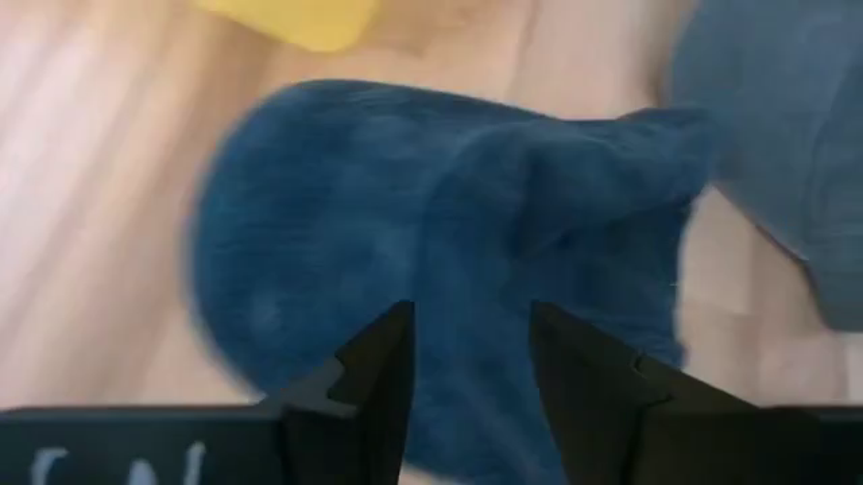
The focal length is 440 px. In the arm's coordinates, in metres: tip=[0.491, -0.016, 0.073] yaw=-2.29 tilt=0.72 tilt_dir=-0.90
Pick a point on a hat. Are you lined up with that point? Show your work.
Hat: at (445, 243)
Spot straight below the gripper: (445, 346)
Error right in the image ≈ -0.001 m
Error up in the image ≈ 0.033 m
Image right, in the arm's axes = (cos(yaw), sin(yaw)) = (cos(-2.29), sin(-2.29)) = (-0.659, -0.752)
Image up, in the arm's axes = (-sin(yaw), cos(yaw)) = (0.752, -0.659)
Move = error right * image right + error up * image up = -0.001 * (-0.659, -0.752) + 0.033 * (0.752, -0.659) = (0.025, -0.021) m
Goal = tip + move = (0.491, -0.016) + (0.025, -0.021) = (0.516, -0.037) m
Length of the move = sqrt(0.025^2 + (-0.021)^2) = 0.033 m
Lined up (within 0.02 m)? 0.033 >= 0.02, so no
